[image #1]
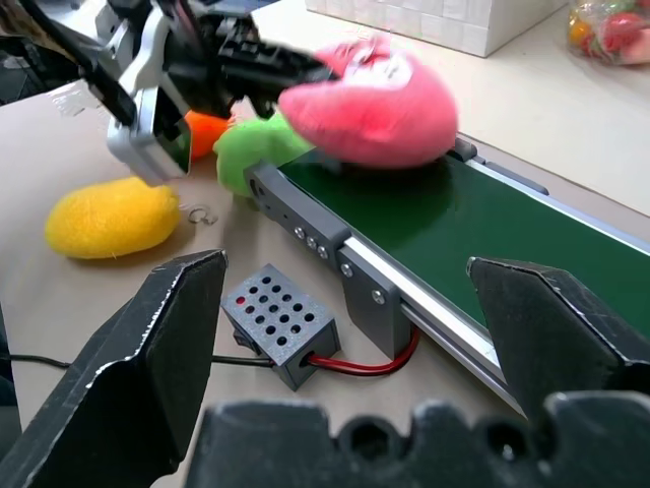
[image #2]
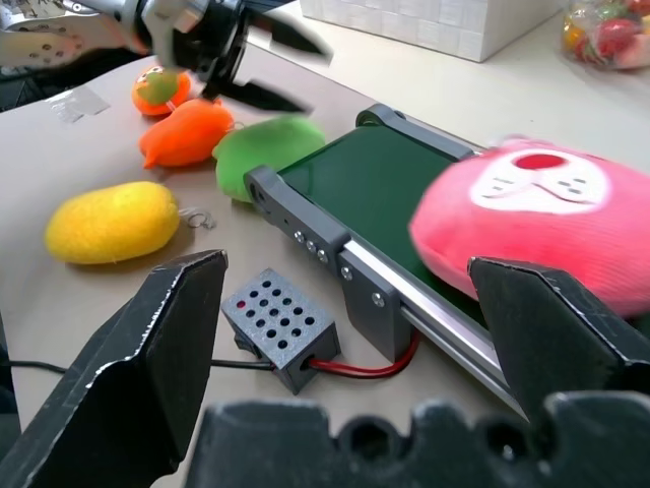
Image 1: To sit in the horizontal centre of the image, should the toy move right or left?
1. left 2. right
2
